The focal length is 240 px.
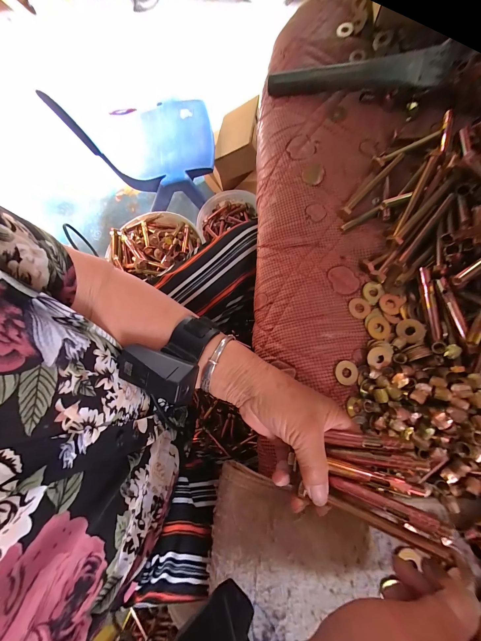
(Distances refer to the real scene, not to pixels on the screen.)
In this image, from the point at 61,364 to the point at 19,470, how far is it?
6.4cm

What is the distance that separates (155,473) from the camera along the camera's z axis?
0.262 m

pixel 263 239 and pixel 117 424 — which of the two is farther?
pixel 263 239

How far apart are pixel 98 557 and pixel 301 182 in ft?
1.344

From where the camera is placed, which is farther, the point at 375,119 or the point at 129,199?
the point at 129,199

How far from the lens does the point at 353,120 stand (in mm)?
332

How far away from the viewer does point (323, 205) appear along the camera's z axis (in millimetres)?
300

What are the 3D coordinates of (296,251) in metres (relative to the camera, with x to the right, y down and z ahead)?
(0.068, -0.084, 0.292)

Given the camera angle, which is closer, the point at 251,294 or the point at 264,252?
the point at 264,252

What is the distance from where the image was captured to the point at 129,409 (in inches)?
8.92

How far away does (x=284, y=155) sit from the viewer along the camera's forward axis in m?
0.316

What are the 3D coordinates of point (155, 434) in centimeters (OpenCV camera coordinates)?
(-9.3, 12.4, 26.1)

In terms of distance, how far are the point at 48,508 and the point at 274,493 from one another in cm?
18.2

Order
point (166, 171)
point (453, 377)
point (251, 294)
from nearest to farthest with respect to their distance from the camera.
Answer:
point (453, 377), point (251, 294), point (166, 171)

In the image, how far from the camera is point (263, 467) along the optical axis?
0.842 ft

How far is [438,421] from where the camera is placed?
20.8 cm

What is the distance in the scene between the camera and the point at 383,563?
0.210 metres

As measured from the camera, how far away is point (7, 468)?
0.457 feet

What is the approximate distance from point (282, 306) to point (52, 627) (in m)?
0.289

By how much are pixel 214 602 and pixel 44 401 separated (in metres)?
0.192

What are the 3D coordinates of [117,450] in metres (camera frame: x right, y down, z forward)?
(-0.104, 0.111, 0.204)

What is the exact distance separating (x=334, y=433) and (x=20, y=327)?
247 millimetres

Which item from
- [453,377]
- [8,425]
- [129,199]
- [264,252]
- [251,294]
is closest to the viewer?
[8,425]
